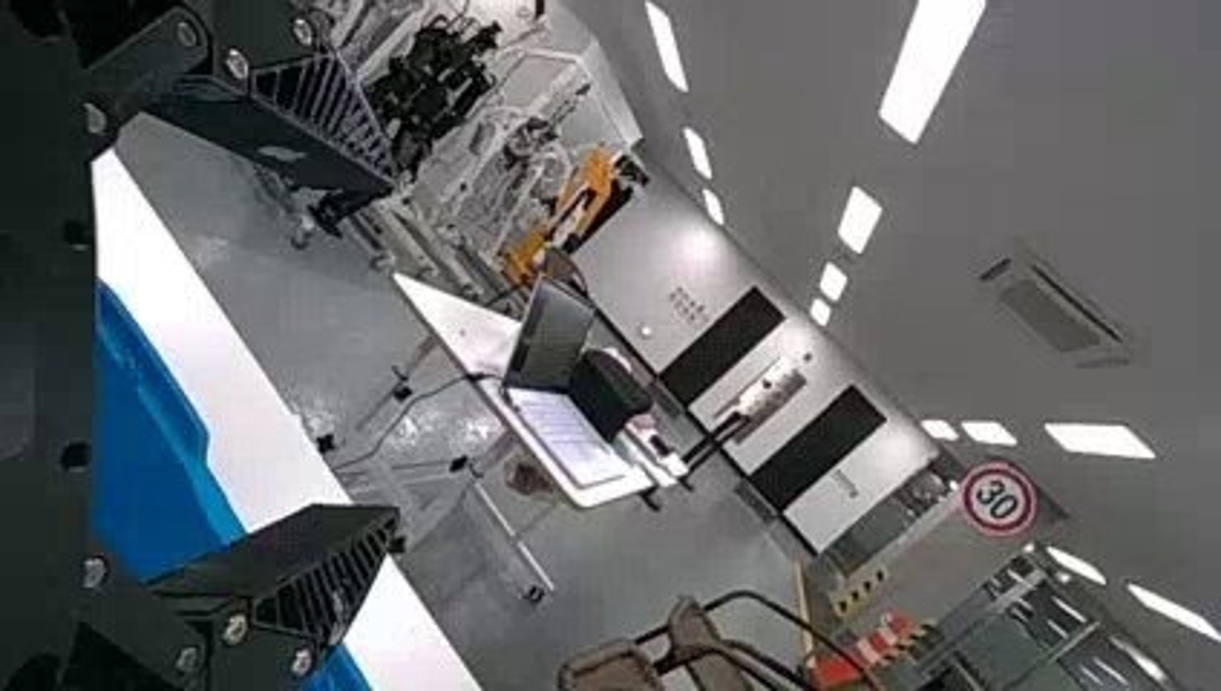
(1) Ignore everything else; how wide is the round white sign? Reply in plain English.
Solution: Just about 47 cm.
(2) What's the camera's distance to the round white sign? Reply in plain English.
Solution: Somewhere near 425 cm.
